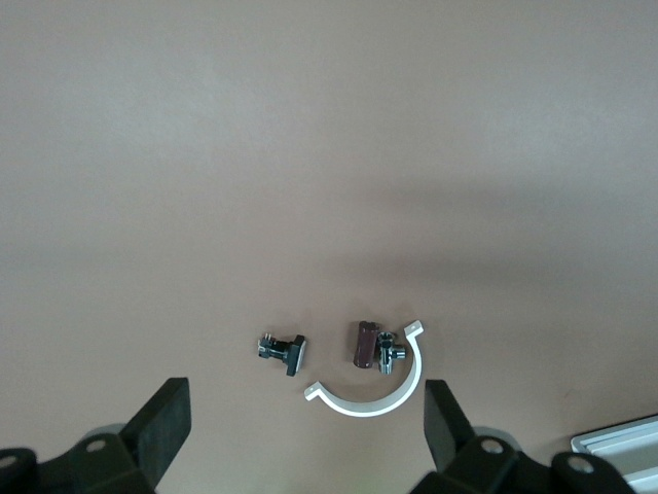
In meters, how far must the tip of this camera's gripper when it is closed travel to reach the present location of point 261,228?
0.39

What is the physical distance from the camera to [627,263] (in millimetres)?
559

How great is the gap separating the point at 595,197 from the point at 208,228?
0.53m

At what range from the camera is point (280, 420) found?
61.1 cm

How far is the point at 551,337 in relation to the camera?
0.58 meters

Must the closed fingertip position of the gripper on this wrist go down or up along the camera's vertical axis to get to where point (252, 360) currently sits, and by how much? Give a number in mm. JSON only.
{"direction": "down", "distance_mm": 98}

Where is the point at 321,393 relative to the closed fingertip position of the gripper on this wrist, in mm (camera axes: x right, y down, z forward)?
(-6, 144, 413)

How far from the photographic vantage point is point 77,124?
50.1 cm

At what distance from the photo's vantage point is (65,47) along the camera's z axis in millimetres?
480

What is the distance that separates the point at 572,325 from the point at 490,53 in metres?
0.40

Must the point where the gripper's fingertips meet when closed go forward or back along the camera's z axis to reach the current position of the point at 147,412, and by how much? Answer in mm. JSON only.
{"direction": "back", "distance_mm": 40}

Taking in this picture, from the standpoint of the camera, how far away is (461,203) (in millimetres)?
535

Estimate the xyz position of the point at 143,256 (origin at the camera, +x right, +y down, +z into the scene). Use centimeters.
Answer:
(-25.9, 0.7, 54.4)

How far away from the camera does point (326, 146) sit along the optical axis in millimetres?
514

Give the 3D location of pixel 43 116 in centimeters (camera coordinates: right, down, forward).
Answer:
(-36.4, -17.0, 49.8)

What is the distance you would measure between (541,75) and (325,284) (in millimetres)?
387

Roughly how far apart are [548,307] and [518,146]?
0.23 meters

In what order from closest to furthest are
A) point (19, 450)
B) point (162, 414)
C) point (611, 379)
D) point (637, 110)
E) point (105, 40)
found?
point (19, 450)
point (162, 414)
point (105, 40)
point (637, 110)
point (611, 379)

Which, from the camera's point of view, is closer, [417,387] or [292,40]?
[292,40]

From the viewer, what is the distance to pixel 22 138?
0.50 metres

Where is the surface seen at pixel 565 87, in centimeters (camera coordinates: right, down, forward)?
(29.7, -20.8, 50.2)

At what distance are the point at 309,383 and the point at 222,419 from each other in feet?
0.49

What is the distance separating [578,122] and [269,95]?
1.307ft

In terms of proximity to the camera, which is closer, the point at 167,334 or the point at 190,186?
the point at 190,186

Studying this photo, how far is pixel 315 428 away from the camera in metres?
0.61

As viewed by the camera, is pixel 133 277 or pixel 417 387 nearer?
pixel 133 277

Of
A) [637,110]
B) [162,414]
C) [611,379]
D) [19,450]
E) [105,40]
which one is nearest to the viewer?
[19,450]
